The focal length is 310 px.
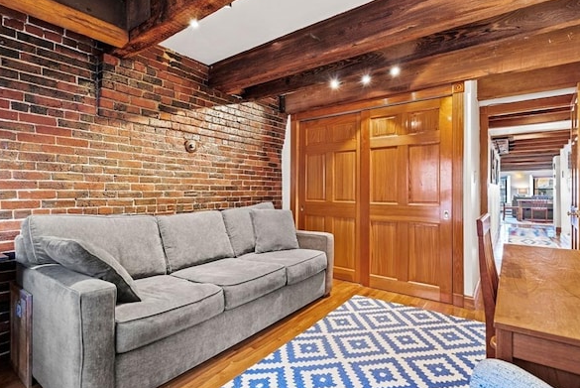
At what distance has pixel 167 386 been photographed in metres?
1.82

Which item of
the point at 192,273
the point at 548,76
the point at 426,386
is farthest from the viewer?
the point at 548,76

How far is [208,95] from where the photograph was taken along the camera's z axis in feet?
11.0

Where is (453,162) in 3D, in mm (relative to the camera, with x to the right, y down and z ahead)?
(1628, -315, 3090)

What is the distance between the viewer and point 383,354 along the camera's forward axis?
2.13 meters

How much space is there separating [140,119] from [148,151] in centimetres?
28

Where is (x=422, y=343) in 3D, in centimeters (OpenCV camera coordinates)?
(98, 110, 228)

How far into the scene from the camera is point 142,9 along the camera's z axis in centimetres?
224

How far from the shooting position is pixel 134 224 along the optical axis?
2393mm

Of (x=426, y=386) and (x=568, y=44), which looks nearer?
(x=426, y=386)

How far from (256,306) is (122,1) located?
2.45 m

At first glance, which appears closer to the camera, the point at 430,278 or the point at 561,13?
the point at 561,13

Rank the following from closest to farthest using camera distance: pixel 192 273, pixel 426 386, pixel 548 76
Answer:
pixel 426 386, pixel 192 273, pixel 548 76

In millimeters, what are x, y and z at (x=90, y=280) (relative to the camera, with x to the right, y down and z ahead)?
(-998, 433, 1589)

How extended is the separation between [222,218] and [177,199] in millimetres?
465

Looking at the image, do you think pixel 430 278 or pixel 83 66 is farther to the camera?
pixel 430 278

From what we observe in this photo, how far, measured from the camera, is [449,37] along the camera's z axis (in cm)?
250

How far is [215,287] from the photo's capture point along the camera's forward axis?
83.0 inches

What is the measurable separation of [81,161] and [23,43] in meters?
0.83

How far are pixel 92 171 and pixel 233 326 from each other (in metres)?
1.62

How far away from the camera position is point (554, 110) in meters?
4.43

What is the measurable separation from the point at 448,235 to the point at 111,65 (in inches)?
133

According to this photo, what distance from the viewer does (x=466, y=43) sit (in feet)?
8.01
